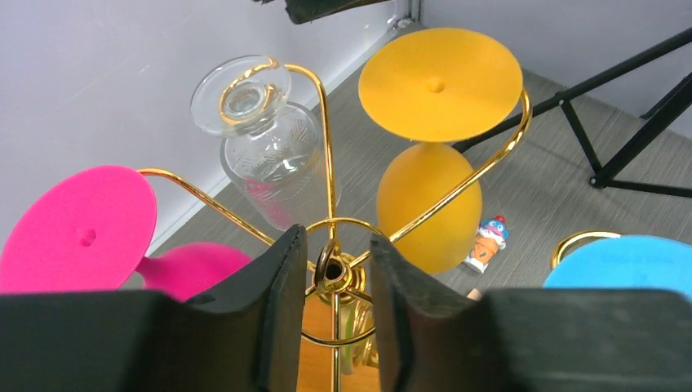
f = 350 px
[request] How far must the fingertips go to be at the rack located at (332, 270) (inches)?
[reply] Roughly 0.6 inches
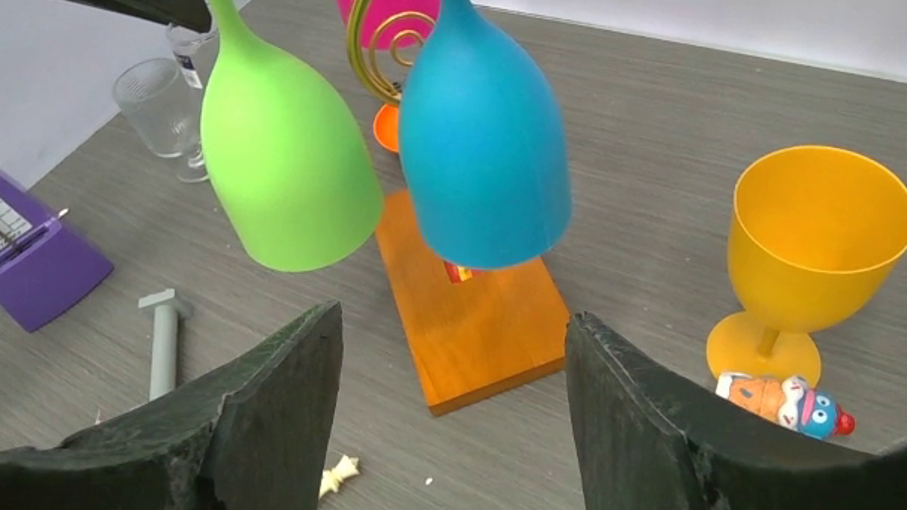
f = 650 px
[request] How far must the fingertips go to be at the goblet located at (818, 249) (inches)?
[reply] Roughly 12.5 inches
